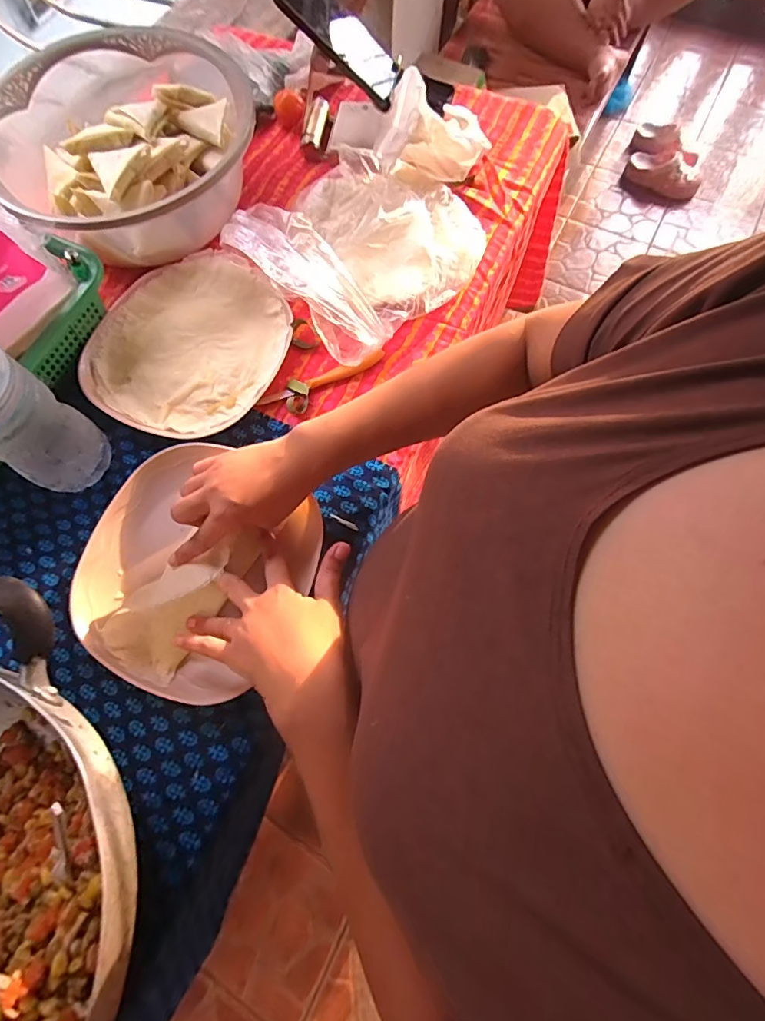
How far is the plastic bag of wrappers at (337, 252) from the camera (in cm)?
54.5
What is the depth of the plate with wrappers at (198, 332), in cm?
53.9
